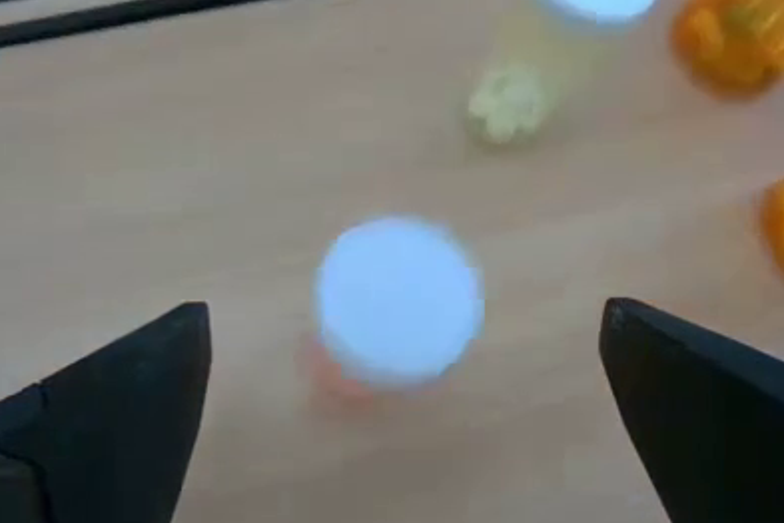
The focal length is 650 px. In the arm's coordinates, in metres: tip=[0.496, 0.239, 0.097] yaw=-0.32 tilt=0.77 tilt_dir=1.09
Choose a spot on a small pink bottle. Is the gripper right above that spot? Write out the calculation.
Small pink bottle: pixel (390, 310)
Going straight down, the gripper lands at: (406, 330)
Gap right in the picture ≈ -0.006 m
Gap up in the picture ≈ -0.001 m
Picture right, in the arm's axes = (cos(yaw), sin(yaw)) = (cos(-0.32), sin(-0.32)) = (0.949, -0.315)
Picture up, in the arm's axes = (-sin(yaw), cos(yaw)) = (0.315, 0.949)
Move = gap right × picture right + gap up × picture up = -0.006 × (0.949, -0.315) + (-0.001) × (0.315, 0.949) = (-0.006, 0.001) m
New position = tip + move = (0.496, 0.239) + (-0.006, 0.001) = (0.490, 0.240) m
Distance to move = √((-0.006)² + 0.001²) = 0.006 m
Lined up (within 0.02 m)? 0.006 < 0.02, so yes
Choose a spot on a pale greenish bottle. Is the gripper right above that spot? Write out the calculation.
Pale greenish bottle: pixel (557, 22)
Going straight down, the gripper lands at: (406, 330)
Gap right in the picture ≈ 0.031 m
Gap up in the picture ≈ 0.062 m
Picture right, in the arm's axes = (cos(yaw), sin(yaw)) = (cos(-0.32), sin(-0.32)) = (0.949, -0.315)
Picture up, in the arm's axes = (-sin(yaw), cos(yaw)) = (0.315, 0.949)
Move = gap right × picture right + gap up × picture up = 0.031 × (0.949, -0.315) + 0.062 × (0.315, 0.949) = (0.049, 0.049) m
New position = tip + move = (0.496, 0.239) + (0.049, 0.049) = (0.545, 0.288) m
Distance to move = √(0.049² + 0.049²) = 0.069 m
Lined up (within 0.02 m)? 0.069 ≥ 0.02, so no
